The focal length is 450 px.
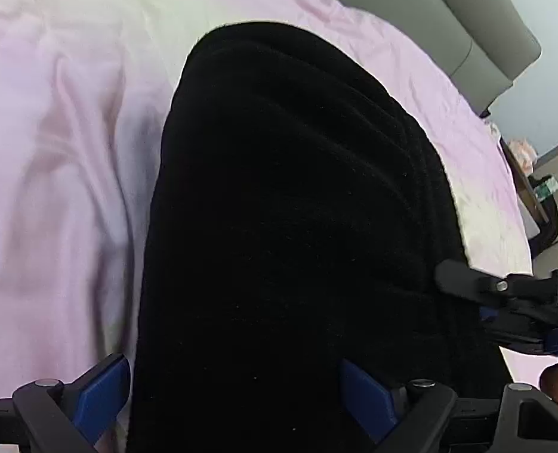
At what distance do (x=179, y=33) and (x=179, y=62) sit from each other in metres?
0.044

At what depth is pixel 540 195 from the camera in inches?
81.05

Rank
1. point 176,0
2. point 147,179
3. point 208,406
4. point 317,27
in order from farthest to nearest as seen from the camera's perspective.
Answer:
1. point 317,27
2. point 176,0
3. point 147,179
4. point 208,406

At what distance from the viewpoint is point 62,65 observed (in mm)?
249

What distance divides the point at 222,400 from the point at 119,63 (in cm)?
25.2

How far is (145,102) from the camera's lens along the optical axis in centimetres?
29.1

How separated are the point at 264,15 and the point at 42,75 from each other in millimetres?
395

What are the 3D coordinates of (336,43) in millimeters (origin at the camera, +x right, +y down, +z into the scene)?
(112, -337, 779)

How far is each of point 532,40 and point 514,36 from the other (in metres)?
0.117

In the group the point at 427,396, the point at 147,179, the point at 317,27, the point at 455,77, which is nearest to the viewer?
the point at 427,396

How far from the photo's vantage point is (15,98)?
0.210 metres

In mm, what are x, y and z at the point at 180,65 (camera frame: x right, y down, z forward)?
(-77, -132, 343)

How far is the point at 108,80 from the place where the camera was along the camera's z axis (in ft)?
0.894

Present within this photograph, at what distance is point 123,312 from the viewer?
205 mm

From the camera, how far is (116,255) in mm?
216

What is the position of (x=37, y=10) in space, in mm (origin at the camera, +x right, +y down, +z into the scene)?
(-163, -155, 254)

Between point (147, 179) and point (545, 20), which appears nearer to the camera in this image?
point (147, 179)

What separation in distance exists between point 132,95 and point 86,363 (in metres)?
0.184

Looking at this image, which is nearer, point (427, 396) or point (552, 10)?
point (427, 396)

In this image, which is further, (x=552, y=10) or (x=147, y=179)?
(x=552, y=10)

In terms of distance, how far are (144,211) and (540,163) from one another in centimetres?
268.0

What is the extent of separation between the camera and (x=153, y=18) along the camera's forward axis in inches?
13.73

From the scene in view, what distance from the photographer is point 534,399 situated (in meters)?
0.081
